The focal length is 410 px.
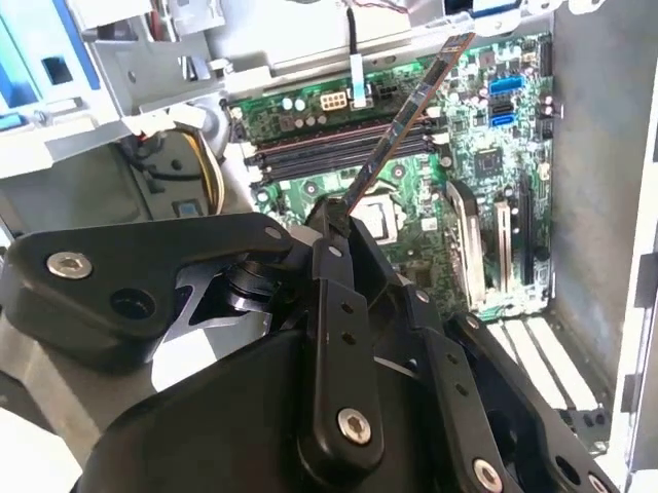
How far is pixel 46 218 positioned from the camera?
0.827 feet

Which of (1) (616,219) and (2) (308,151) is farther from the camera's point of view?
(2) (308,151)

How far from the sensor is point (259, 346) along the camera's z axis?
78 millimetres

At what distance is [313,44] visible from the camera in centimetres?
31.6

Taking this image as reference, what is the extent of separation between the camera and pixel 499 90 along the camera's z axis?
0.986 ft

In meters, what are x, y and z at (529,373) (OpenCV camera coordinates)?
(0.165, 0.104, 0.330)

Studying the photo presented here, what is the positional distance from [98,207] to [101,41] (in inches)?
6.23

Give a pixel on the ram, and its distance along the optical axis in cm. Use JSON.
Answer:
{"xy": [411, 113], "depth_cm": 16.2}

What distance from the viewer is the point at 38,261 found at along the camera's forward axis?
0.065 meters

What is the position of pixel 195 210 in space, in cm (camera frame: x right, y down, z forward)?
(-12.3, -3.3, 37.8)

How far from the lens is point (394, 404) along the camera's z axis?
0.259ft

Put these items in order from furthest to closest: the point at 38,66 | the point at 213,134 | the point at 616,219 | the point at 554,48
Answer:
the point at 213,134, the point at 554,48, the point at 616,219, the point at 38,66

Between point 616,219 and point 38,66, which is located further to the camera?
point 616,219

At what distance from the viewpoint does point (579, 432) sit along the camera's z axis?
271 millimetres

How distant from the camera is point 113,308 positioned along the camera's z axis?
6.5 centimetres

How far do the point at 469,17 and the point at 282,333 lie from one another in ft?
0.508

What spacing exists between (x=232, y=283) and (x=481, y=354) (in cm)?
6.9

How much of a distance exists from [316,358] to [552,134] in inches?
12.28
